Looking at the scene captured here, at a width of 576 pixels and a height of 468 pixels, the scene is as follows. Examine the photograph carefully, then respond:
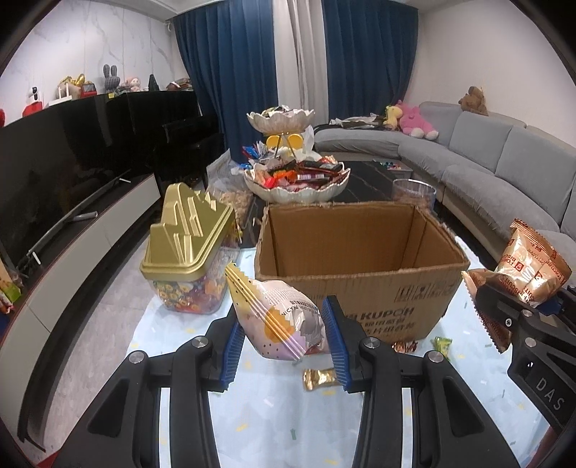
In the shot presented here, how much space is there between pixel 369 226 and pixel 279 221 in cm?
13.6

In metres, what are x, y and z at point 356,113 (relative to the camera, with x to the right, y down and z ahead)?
(0.852, -1.573, 2.238)

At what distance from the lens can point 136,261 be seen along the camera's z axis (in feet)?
3.846

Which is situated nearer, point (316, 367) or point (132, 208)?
point (316, 367)

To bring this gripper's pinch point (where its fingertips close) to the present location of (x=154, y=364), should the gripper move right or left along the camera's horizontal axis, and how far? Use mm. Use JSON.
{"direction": "left", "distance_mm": 48}

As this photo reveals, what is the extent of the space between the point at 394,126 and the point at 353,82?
717mm

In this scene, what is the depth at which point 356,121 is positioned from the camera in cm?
183.4

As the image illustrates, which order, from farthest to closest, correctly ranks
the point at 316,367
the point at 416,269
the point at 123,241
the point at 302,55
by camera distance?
the point at 302,55 → the point at 123,241 → the point at 316,367 → the point at 416,269

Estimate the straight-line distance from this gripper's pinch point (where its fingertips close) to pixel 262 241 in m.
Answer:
0.119

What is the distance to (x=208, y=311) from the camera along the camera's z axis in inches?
13.45

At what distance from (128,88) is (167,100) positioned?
0.499m

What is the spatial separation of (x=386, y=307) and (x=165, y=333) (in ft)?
1.081

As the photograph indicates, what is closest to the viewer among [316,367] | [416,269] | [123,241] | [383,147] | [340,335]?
[340,335]

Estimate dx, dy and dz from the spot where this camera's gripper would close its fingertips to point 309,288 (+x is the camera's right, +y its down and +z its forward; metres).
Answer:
(0.021, 0.004, 0.063)

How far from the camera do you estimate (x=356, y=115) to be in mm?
2246

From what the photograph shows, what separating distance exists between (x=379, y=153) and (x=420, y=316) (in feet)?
6.072

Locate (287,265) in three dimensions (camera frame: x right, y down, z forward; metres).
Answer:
(0.003, 0.034, 0.363)

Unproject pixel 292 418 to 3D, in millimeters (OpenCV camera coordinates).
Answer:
(9, 206, 204)

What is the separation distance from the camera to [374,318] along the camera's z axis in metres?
0.222

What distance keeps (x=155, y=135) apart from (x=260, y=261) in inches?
65.95

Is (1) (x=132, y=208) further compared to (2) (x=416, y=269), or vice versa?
(1) (x=132, y=208)

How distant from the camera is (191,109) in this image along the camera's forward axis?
215.5cm

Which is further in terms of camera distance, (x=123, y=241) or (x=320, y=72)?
(x=320, y=72)

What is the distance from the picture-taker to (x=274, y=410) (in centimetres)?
21.2

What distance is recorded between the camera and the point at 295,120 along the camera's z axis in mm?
510

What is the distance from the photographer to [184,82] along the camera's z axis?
1884 mm

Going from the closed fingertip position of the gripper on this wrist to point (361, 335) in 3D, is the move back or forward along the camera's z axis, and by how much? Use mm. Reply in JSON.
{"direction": "back", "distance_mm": 51}
